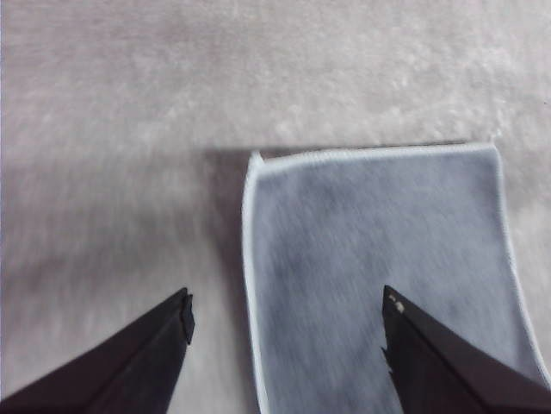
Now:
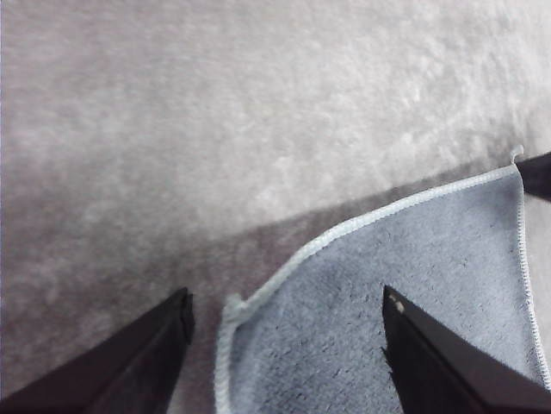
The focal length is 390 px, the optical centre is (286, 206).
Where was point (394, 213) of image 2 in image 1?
[381, 160]
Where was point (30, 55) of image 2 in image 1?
[143, 18]
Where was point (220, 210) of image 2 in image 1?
[250, 128]
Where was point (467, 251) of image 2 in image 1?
[447, 205]
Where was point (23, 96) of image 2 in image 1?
[139, 40]
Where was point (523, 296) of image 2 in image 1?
[506, 258]
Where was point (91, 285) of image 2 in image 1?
[169, 153]
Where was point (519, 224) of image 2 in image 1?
[499, 194]
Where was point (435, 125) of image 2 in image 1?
[420, 106]
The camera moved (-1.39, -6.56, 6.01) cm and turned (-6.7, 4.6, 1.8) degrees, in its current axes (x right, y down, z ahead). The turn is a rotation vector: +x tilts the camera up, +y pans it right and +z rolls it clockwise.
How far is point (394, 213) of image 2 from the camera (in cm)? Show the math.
In image 1: (381, 160)
Lens distortion: small
Without the rotation = (381, 160) rotated by (6.7, -4.6, -1.8) degrees = (348, 112)
Parallax in y = 112 − 213 = -101 px
Pixels from centre = 112 − 206 = -94 px
Depth = (focal length × move down − pixels from centre × move ahead) / parallax = (390 × (-6.56) − (-94) × 6.01) / (-101) = (-2558.4 − (-564.94)) / (-101) = -1993.46 / (-101) = 19.7 cm
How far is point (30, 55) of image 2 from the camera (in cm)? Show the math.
In image 1: (143, 18)
Lens distortion: small
Without the rotation = (143, 18) rotated by (6.7, -4.6, -1.8) degrees = (88, -44)
Parallax in y = -44 − 55 = -99 px
Pixels from centre = -44 − 206 = -250 px
Depth = (focal length × move down − pixels from centre × move ahead) / parallax = (390 × (-6.56) − (-250) × 6.01) / (-99) = (-2558.4 − (-1502.5)) / (-99) = -1055.9 / (-99) = 10.7 cm
